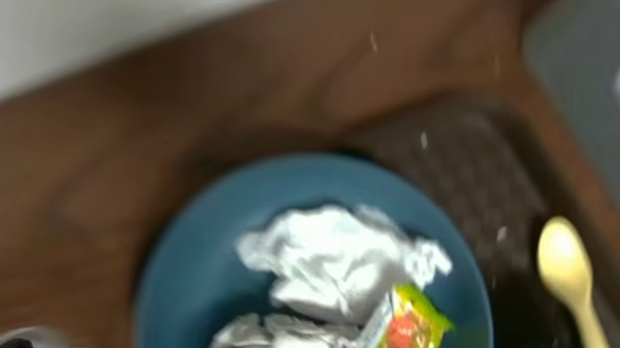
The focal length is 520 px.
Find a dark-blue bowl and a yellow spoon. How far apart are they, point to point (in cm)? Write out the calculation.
Dark-blue bowl: at (200, 288), depth ≈ 33.1 cm
Yellow spoon: at (565, 266), depth ≈ 34.3 cm
Offset across the image ≈ 24.4 cm
Depth offset = 34.3 - 33.1 = 1.2 cm
Straight-line distance = √(offset across the image² + depth offset²) = √(24.4² + 1.2²) = 24.4 cm
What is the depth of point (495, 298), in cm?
34.6
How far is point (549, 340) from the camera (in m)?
0.34
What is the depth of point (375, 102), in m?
0.39
